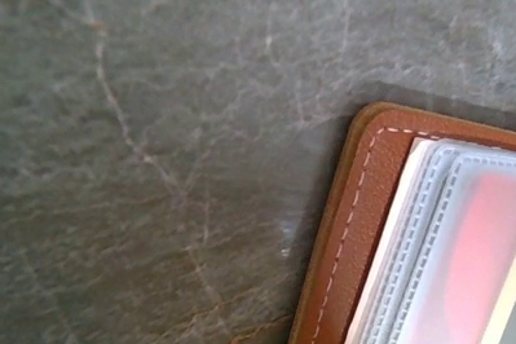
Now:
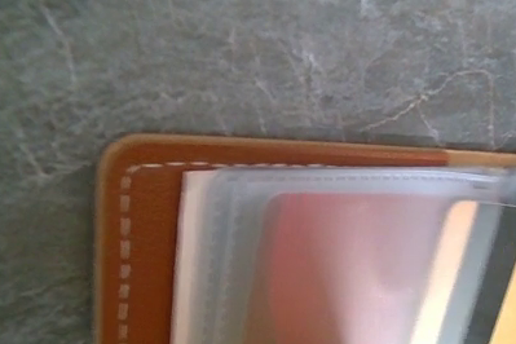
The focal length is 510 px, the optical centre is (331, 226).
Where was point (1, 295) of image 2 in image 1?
[247, 223]
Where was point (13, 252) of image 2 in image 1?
[265, 186]
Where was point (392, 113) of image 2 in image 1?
out of view
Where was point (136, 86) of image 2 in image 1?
[382, 55]
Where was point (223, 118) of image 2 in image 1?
[429, 91]
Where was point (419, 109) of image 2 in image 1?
out of view
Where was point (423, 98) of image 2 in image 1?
out of view
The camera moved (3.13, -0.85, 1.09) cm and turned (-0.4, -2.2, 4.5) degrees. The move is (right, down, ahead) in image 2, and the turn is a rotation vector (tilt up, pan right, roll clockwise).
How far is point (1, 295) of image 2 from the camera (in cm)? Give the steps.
Match in image 1: (247, 223)
Lens distortion: small
Without the rotation = (247, 223) rotated by (0.4, 2.2, -4.5) degrees = (267, 225)
Parallax in x = 267 − 1 = 266 px
Pixels from centre = 267 − 331 = -64 px
Depth = (focal length × move right − pixels from centre × move ahead) / parallax = (510 × 3.13 − (-64) × 1.09) / 266 = (1596.3 − (-69.76)) / 266 = 1666.06 / 266 = 6.3 cm
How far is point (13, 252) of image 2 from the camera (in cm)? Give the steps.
Match in image 1: (265, 186)
Lens distortion: small
Without the rotation = (265, 186) rotated by (0.4, 2.2, -4.5) degrees = (282, 187)
Parallax in x = 282 − 13 = 269 px
Pixels from centre = 282 − 331 = -49 px
Depth = (focal length × move right − pixels from centre × move ahead) / parallax = (510 × 3.13 − (-49) × 1.09) / 269 = (1596.3 − (-53.41)) / 269 = 1649.71 / 269 = 6.1 cm
